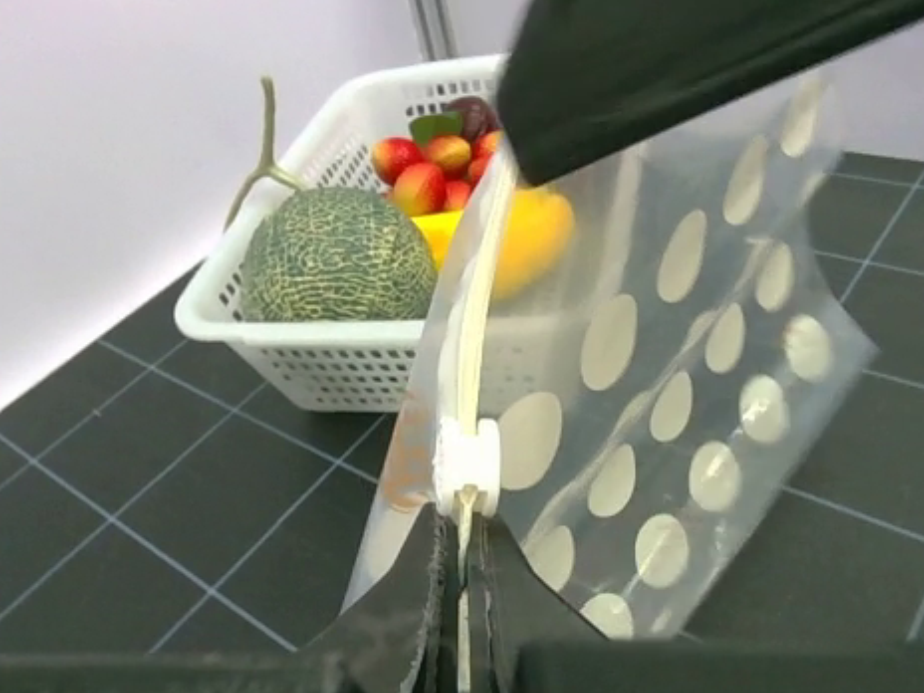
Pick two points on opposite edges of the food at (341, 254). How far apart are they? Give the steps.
Real size ≈ 10.7 cm
Edges: (245, 254), (431, 254)
Apparent size = 431 - 245 = 186 px
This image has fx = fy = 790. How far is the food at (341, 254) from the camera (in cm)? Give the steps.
Depth = focal length * real size / apparent size = 790 * 10.7 / 186 = 45.4 cm
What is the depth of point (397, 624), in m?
0.089
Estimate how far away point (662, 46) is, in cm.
10.7
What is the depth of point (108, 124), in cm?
62.7
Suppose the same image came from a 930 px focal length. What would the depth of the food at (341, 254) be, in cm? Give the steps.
Depth = focal length * real size / apparent size = 930 * 10.7 / 186 = 53.5 cm
